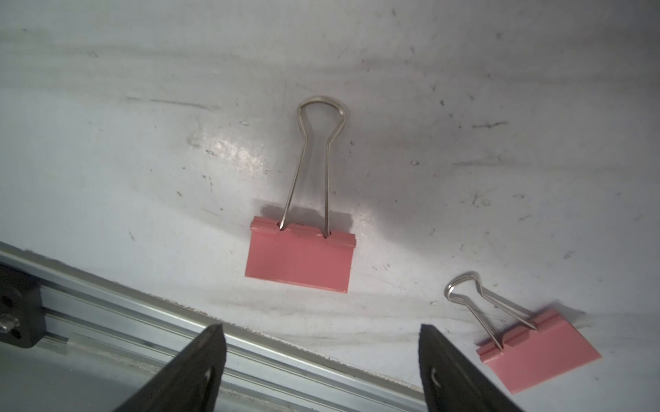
> What distance separates the spot at pixel (322,24) from the camera? Measure in cm. A rough figure will do.
around 8 centimetres
> What distance separates the salmon-pink binder clip located at (299,262) from the camera? Measure in cm. A rough figure will do.
around 11 centimetres
> What distance separates the spot at pixel (290,16) from the camera? Measure in cm. A rough figure will do.
around 8 centimetres
> What distance separates the spot at pixel (454,330) from the camera? Measure in cm. A rough figure will do.
around 14 centimetres
> What distance separates the spot at pixel (517,156) from the camera? Measure in cm. A rough figure will do.
around 10 centimetres
> What distance separates the spot at pixel (474,111) from the camera? Measure in cm. A rough figure will do.
around 9 centimetres
> distance camera the spot at pixel (512,261)
Measure in cm. A rough figure will do.
around 12 centimetres
> Distance of the spot at pixel (511,311) from camera < 10 centimetres?
no
